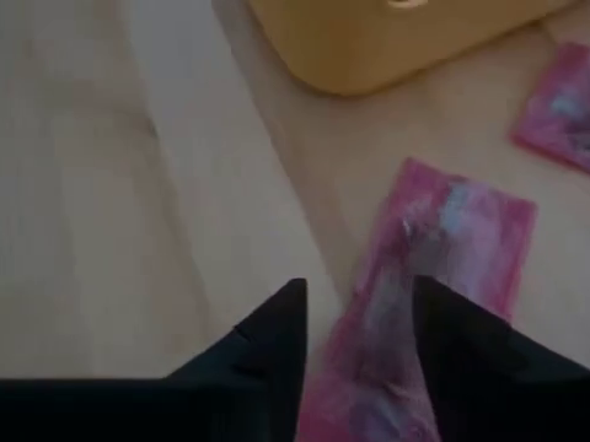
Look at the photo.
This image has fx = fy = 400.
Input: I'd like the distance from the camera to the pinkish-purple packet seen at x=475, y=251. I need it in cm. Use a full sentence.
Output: The camera is separated from the pinkish-purple packet seen at x=475, y=251 by 14.8 cm.
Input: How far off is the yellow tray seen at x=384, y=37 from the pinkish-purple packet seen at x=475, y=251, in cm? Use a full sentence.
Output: Between the pinkish-purple packet seen at x=475, y=251 and the yellow tray seen at x=384, y=37, the distance is 8.5 cm.
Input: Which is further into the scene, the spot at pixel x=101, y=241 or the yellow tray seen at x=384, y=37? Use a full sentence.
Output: Of the spot at pixel x=101, y=241 and the yellow tray seen at x=384, y=37, the one sitting further away is the spot at pixel x=101, y=241.
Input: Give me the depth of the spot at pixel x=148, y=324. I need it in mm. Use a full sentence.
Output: Measured from the camera, the spot at pixel x=148, y=324 is 153 mm away.
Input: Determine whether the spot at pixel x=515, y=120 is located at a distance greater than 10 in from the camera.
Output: No
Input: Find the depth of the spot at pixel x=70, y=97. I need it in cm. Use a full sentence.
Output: From where the picture was taken, the spot at pixel x=70, y=97 is about 19.9 cm away.
